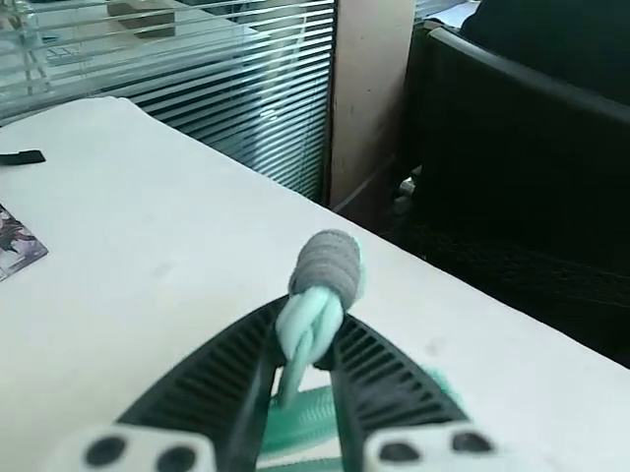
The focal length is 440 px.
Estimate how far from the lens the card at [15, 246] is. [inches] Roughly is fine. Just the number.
16
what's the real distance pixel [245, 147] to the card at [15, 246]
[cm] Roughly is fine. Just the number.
63
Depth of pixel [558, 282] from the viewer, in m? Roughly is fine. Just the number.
0.59
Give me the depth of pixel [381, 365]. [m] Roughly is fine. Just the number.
0.10
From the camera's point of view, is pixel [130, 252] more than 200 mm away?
Yes.
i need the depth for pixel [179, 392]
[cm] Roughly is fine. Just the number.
9
